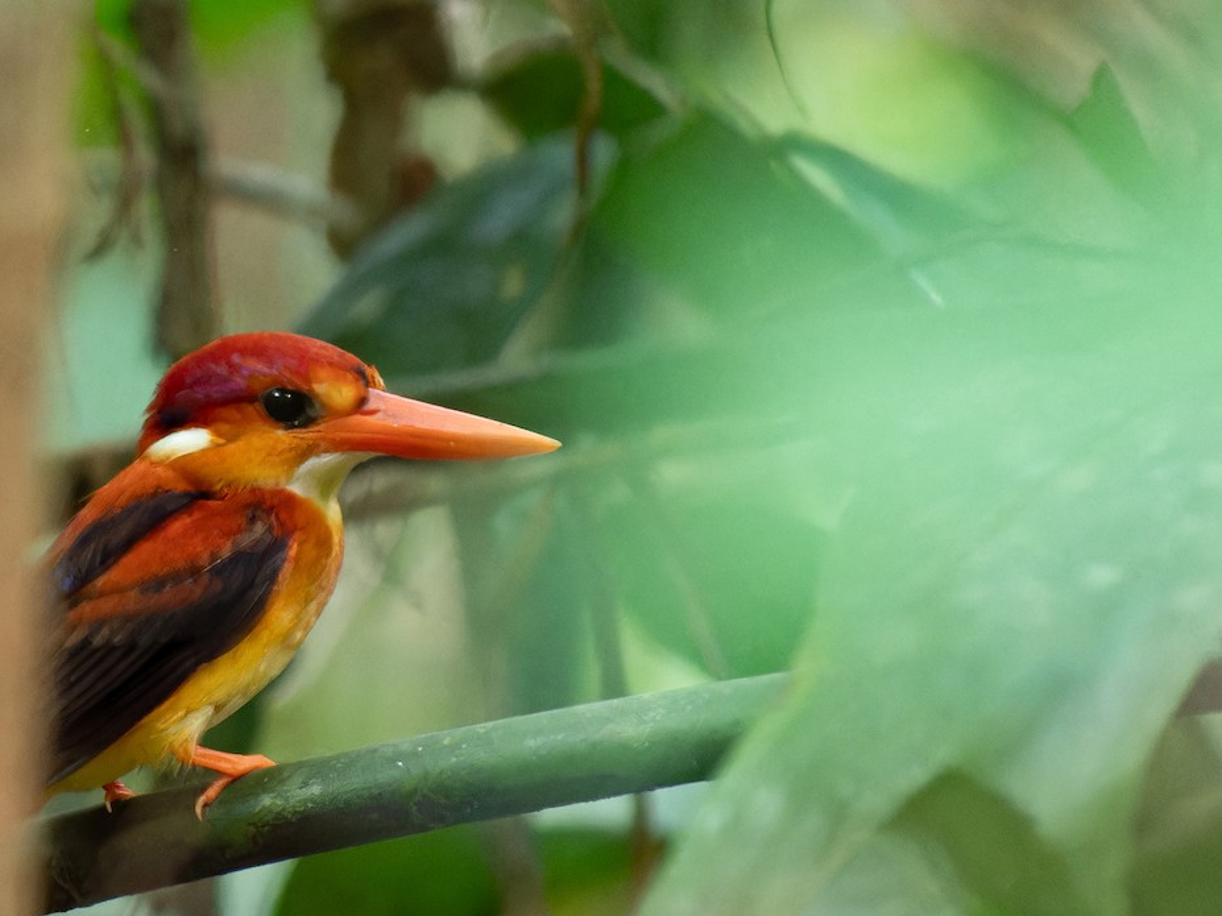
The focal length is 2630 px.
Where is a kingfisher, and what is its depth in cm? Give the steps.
Position in the image: (220, 547)
Edges: (49, 790), (357, 363)
Span in pixels = sqrt((357 - 49)**2 + (790 - 363)**2) = 526 px
Physical span ~ 8.2 cm
Depth = focal length * physical span / span in pixels = 2630 * 8.2 / 526 = 41.0 cm
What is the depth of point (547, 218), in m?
0.51
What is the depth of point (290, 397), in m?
0.40
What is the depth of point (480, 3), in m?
0.56
